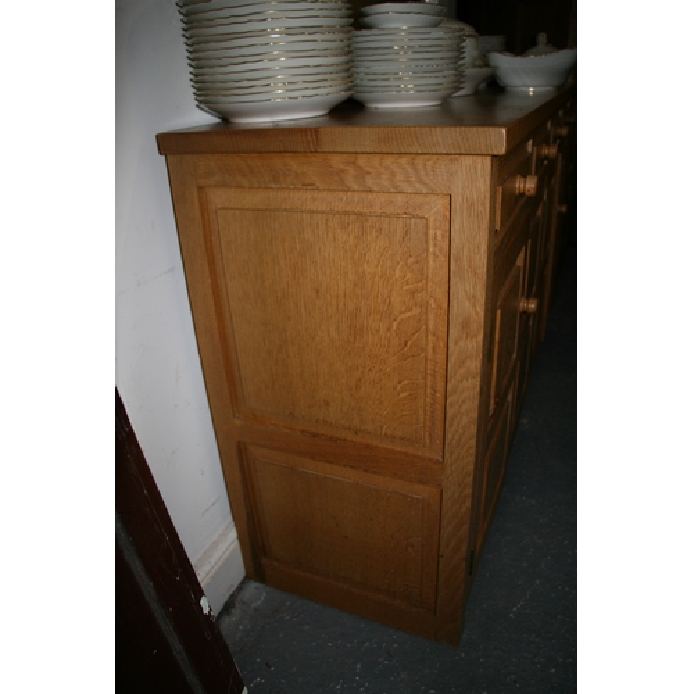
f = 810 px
The distance from the wooden cabinet at (367, 337) to the stack of white plate at (405, 65) is fifty centimetres.
In camera coordinates, the wooden cabinet has a depth of one hundred forty-six centimetres.
The distance between the camera and the stack of white plate at (405, 65) comes out to one hundred forty-seven centimetres.
In camera coordinates, the surface at (276, 471) has a depth of one hundred seventy-one centimetres.
